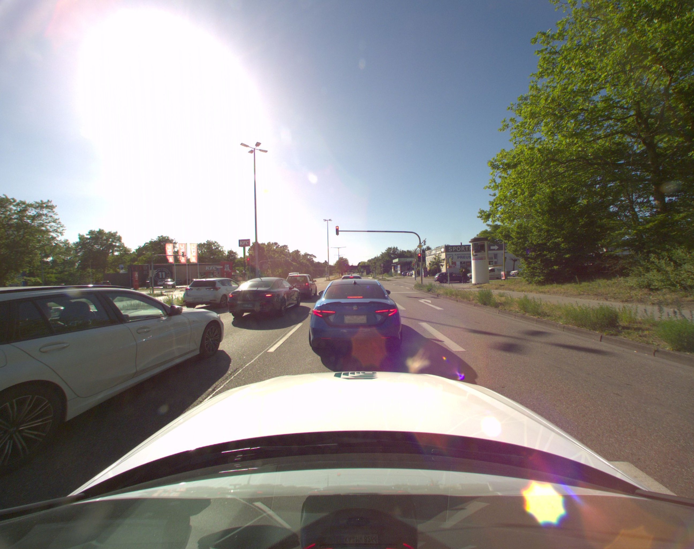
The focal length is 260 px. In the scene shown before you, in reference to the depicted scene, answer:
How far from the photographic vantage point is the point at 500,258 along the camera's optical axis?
54.8 meters

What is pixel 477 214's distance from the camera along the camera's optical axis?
2545 cm

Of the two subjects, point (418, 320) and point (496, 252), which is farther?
point (496, 252)

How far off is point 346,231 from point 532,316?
61.0 feet

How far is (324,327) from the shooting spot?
15.3 feet

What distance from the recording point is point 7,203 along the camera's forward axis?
62.7 ft

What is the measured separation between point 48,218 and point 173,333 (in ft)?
96.7

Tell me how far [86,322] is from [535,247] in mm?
18408

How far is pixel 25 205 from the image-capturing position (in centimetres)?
2104

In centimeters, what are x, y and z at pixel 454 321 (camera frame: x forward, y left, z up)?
(824, -327, -151)

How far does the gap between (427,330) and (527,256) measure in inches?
488

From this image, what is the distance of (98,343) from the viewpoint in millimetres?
2792

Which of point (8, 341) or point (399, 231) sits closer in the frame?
point (8, 341)

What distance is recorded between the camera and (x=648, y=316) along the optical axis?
605 centimetres

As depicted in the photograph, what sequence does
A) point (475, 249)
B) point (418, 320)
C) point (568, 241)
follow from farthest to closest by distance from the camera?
1. point (475, 249)
2. point (568, 241)
3. point (418, 320)

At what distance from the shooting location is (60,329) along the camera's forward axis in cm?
253

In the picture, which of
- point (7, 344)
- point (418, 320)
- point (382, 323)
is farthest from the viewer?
point (418, 320)

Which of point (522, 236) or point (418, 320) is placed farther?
point (522, 236)

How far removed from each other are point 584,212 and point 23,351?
18.0m

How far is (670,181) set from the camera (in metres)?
10.6

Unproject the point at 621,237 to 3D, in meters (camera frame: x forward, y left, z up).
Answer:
(11.04, -11.47, 1.47)

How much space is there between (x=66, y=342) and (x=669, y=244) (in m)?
15.7

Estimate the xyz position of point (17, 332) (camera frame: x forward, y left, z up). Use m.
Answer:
(2.22, 2.86, -0.50)
